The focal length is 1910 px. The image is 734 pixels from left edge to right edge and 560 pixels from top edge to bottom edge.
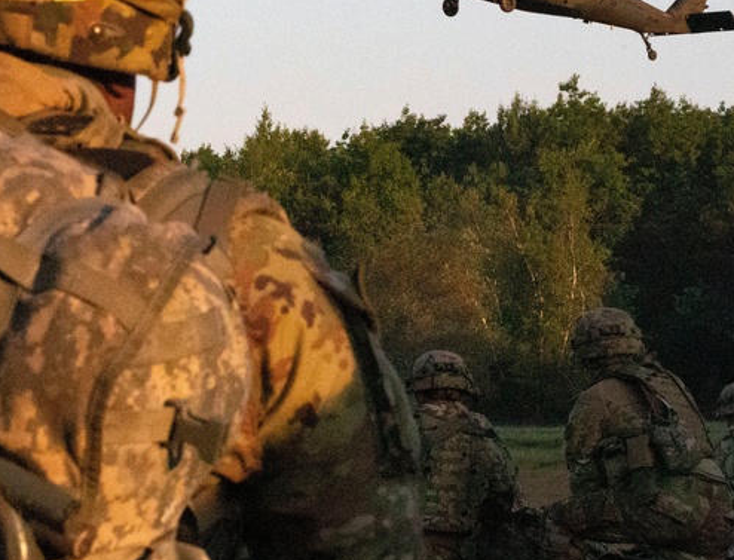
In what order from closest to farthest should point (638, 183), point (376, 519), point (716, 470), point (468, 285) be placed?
point (376, 519)
point (716, 470)
point (468, 285)
point (638, 183)

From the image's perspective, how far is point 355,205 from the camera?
52.8 meters

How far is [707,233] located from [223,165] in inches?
587

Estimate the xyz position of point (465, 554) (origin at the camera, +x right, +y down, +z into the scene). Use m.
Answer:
(0.56, 1.56, 10.96)

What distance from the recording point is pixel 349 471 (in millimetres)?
2818

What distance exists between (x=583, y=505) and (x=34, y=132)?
821 centimetres

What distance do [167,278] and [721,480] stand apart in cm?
858

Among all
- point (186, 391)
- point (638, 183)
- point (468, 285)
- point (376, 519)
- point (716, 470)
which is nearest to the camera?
point (186, 391)

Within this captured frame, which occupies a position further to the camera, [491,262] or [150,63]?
[491,262]

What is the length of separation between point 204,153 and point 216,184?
56.1 meters

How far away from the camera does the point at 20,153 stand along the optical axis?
2415 mm

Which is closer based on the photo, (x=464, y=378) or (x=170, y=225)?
(x=170, y=225)

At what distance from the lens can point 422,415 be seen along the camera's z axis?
35.9 ft

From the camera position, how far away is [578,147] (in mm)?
59339

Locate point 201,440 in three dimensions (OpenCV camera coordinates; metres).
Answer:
(-0.20, 0.19, 2.33)

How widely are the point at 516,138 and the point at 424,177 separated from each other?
11.6 feet

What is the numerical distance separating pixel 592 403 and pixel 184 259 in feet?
27.8

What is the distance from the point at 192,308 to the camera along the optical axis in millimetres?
2330

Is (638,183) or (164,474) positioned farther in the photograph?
(638,183)

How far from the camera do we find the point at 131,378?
89.0 inches

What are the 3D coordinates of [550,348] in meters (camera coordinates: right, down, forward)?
(3.92, 1.46, 40.93)

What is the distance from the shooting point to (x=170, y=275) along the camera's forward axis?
230cm

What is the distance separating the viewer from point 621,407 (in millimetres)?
10608
